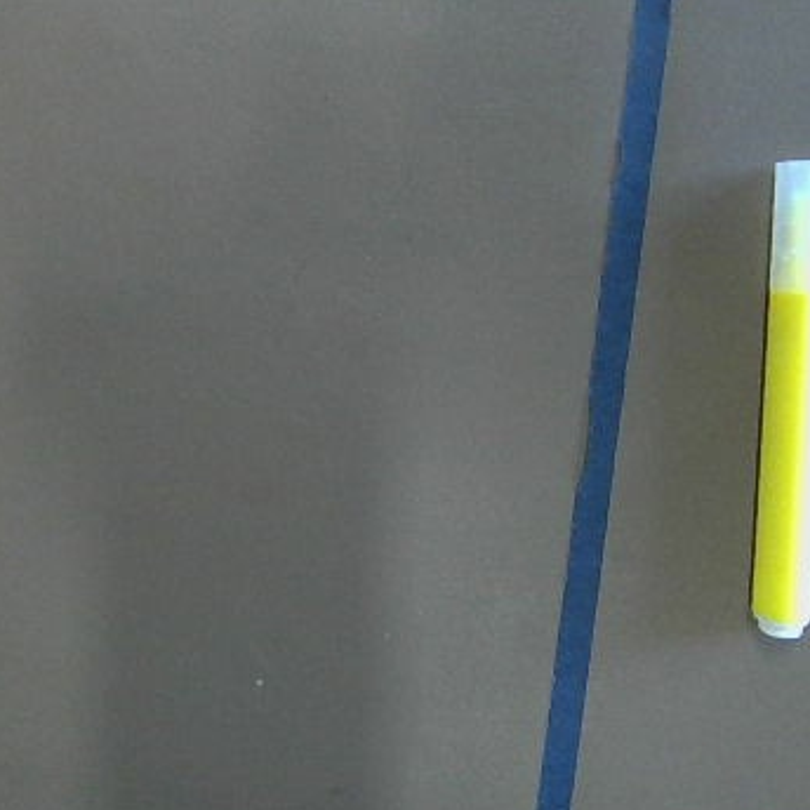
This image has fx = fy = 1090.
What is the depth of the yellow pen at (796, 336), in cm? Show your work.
Physical size ≈ 13.2 cm
Endpoints: (780, 636), (806, 161)
Size in pixels = √((806 − 780)² + (636 − 161)²) = 476 px
Depth = focal length × physical size / size in pixels = 1090 × 13.2 / 476 = 30.2 cm
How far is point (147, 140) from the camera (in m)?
0.324
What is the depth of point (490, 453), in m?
0.321
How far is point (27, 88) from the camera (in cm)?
32.7
